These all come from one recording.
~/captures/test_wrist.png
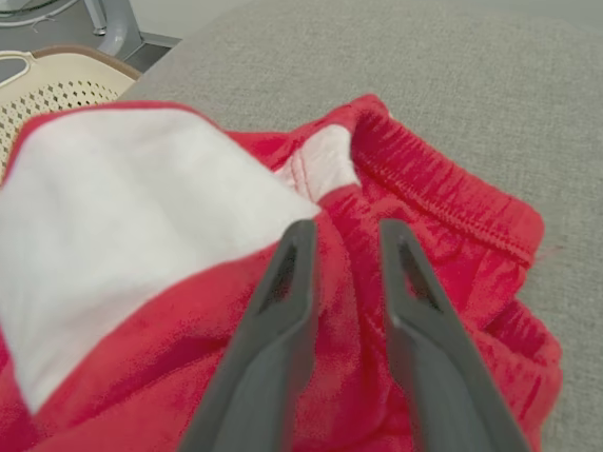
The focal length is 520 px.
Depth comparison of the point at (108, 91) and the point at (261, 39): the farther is the point at (108, 91).
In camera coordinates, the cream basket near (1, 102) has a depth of 69 cm.
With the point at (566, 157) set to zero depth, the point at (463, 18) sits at 10 cm.
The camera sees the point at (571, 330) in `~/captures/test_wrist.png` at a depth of 15 cm.
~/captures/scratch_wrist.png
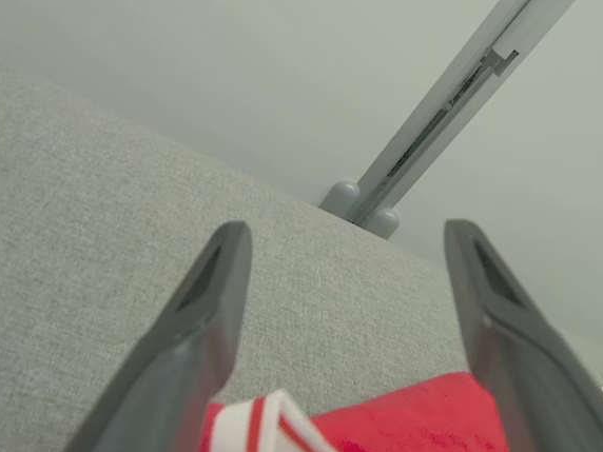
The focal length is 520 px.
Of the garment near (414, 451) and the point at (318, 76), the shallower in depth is the garment near (414, 451).
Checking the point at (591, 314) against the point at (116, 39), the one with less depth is the point at (116, 39).
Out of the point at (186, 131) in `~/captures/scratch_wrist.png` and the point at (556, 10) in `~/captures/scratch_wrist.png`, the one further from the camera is the point at (186, 131) in `~/captures/scratch_wrist.png`.
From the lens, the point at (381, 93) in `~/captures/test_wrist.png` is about 24 cm away.
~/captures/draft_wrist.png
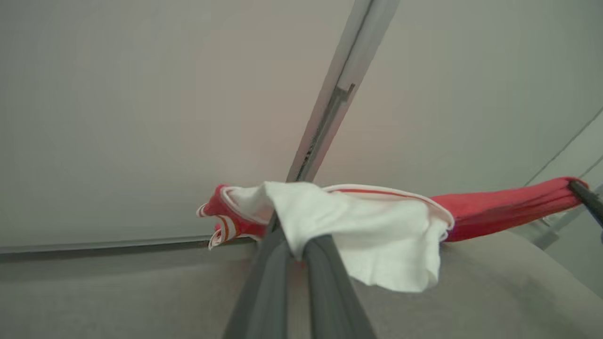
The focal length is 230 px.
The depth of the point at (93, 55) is 26 cm.
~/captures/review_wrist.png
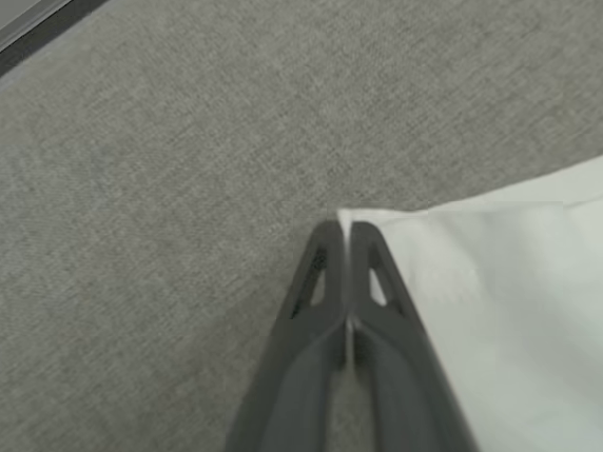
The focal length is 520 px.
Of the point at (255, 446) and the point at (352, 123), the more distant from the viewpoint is the point at (352, 123).
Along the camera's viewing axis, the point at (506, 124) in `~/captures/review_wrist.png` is 12 cm out.
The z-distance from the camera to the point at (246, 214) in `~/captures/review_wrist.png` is 12 cm.
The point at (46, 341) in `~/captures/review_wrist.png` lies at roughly 13 cm from the camera.
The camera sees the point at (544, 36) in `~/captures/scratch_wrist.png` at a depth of 55 cm.
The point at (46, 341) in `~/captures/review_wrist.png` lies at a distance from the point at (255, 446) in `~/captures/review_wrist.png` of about 8 cm.
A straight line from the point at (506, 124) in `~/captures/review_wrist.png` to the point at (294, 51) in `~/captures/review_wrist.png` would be 6 cm long.
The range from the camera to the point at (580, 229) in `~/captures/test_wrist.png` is 18 cm.
